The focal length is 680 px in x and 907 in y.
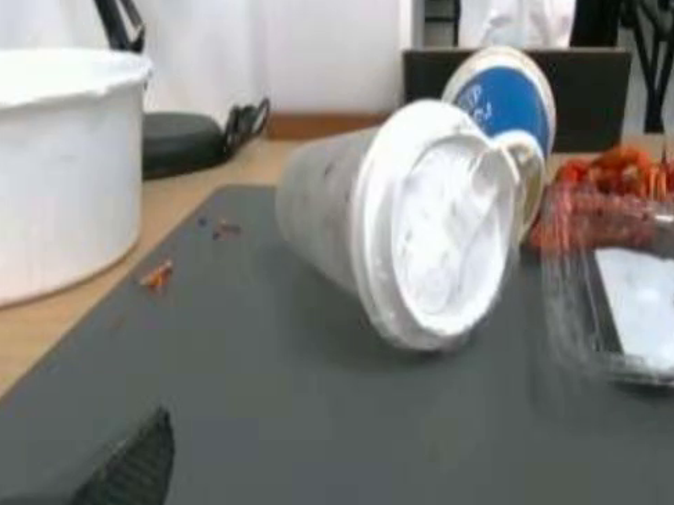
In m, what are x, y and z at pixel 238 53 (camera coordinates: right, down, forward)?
(-0.114, -0.175, 0.831)

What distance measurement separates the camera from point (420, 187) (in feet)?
0.99

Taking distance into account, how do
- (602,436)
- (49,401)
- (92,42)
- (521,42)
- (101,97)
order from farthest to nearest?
(92,42), (521,42), (101,97), (49,401), (602,436)

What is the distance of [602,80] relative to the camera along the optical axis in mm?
676

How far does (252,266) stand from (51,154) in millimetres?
125

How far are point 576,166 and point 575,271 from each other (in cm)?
12.4

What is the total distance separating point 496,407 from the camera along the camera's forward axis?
284 millimetres

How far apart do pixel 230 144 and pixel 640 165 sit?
1.326ft

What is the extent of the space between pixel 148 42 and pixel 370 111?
0.909 ft

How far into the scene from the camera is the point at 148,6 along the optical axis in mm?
835

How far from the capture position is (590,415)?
274 mm

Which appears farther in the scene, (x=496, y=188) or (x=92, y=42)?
(x=92, y=42)

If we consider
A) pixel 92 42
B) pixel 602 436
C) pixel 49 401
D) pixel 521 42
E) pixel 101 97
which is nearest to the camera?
pixel 602 436

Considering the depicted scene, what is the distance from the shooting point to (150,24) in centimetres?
83.9

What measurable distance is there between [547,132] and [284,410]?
0.30 metres

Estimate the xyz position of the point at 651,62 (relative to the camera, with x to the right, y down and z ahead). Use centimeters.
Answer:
(95.5, -43.0, 201.4)

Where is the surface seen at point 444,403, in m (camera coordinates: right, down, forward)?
(0.048, 0.050, 0.291)

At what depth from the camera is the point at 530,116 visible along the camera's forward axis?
48.1 cm

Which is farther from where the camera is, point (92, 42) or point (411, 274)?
point (92, 42)

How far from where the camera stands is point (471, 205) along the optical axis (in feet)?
1.03

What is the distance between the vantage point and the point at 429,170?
11.96 inches

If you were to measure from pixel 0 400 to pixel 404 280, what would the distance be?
0.19 meters
